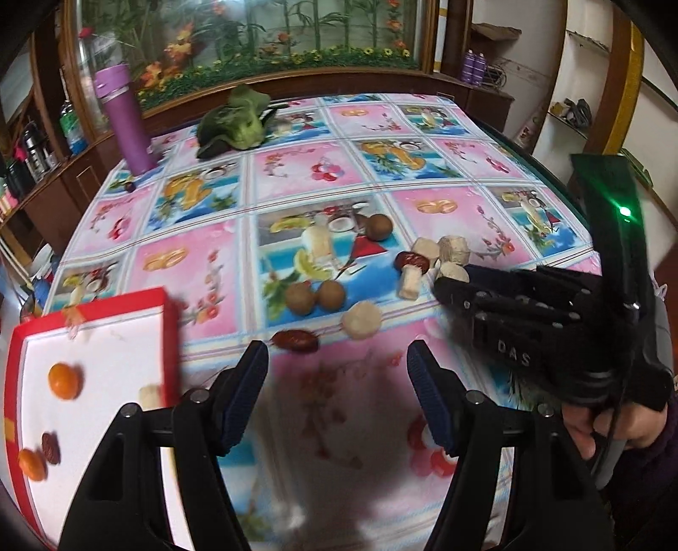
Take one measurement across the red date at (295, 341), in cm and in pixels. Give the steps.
Actual size ≈ 3.2 cm
Edge pixels: (271, 340), (319, 342)
Apparent size = √((319 - 271)² + (342 - 340)²) = 48 px
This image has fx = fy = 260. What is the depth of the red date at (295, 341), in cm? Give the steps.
Distance from the camera = focal length · actual size / apparent size = 260 · 3.2 / 48 = 17.3 cm
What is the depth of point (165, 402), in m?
0.12
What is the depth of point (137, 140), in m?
0.30
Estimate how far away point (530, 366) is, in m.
0.09
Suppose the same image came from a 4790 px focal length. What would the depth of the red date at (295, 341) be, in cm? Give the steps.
Distance from the camera = focal length · actual size / apparent size = 4790 · 3.2 / 48 = 319.3 cm
